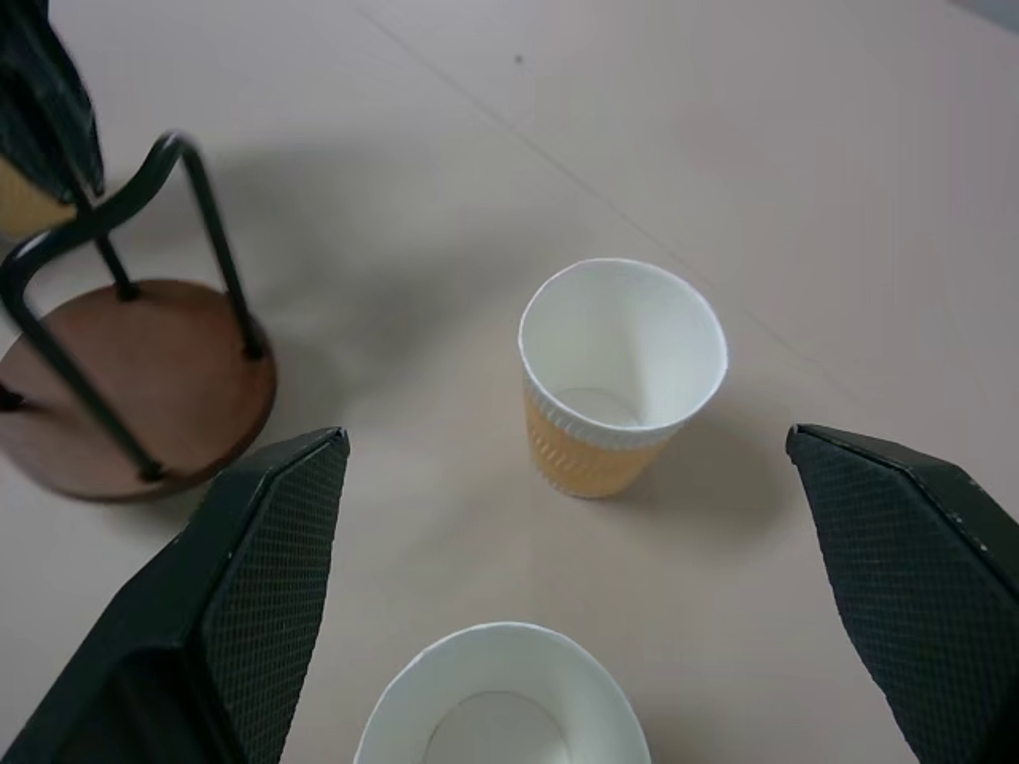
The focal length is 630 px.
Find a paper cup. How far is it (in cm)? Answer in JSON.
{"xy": [624, 354], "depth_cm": 27.1}
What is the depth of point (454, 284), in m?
0.33
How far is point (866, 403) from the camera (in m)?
0.31
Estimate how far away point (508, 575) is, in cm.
26.0
